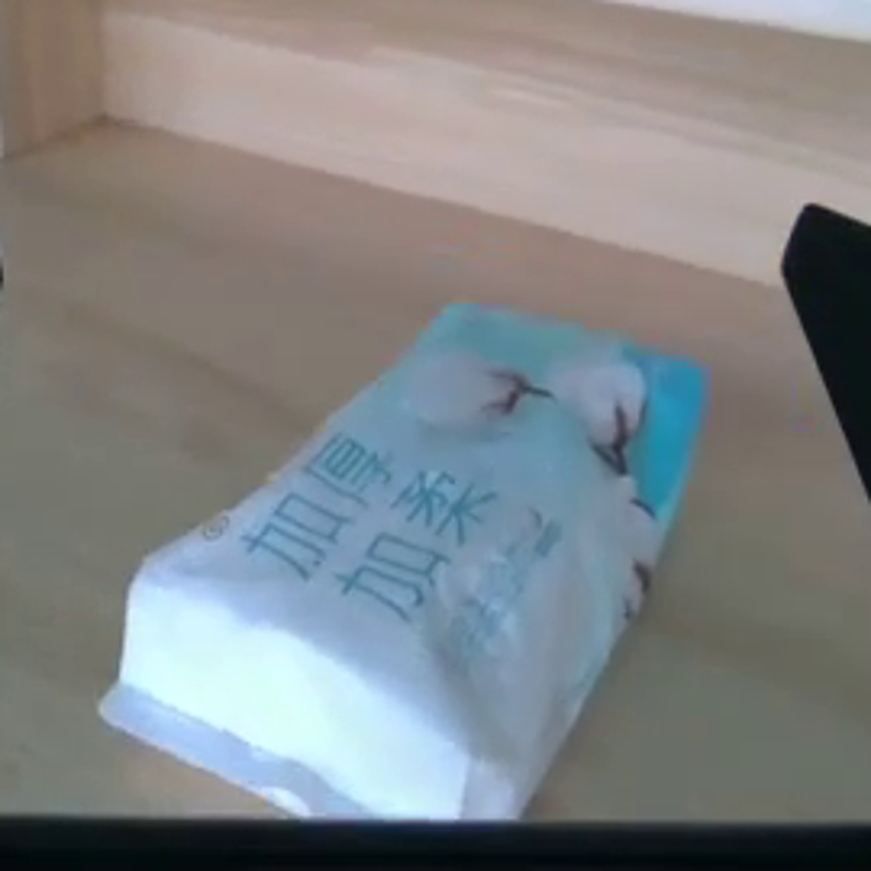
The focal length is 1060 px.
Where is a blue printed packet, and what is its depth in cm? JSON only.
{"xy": [379, 624], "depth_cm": 27.6}
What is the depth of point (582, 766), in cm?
31.5
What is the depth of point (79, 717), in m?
0.324
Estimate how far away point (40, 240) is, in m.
0.606
